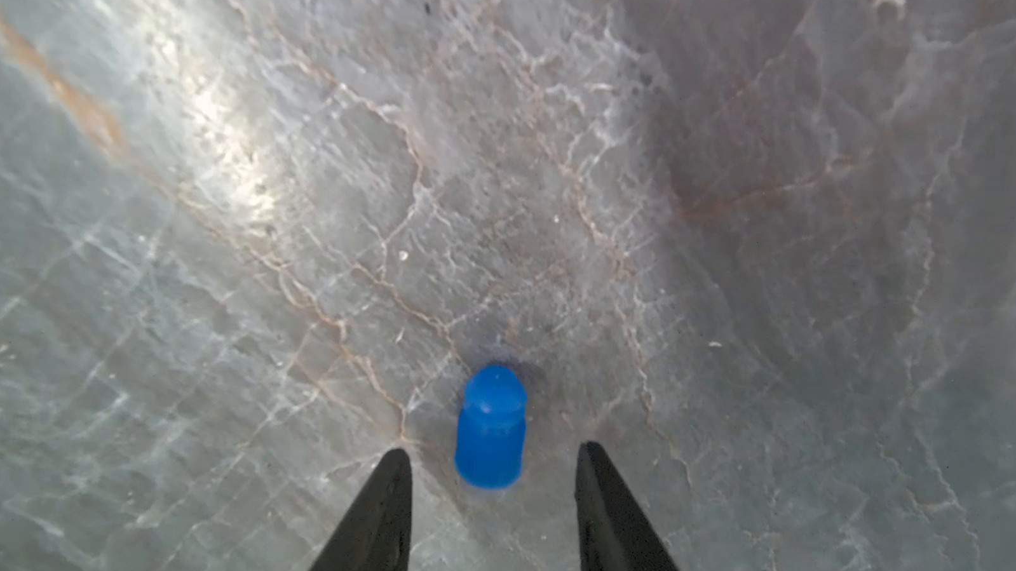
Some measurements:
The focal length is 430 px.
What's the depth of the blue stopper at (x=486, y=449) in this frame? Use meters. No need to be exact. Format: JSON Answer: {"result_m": 0.09}
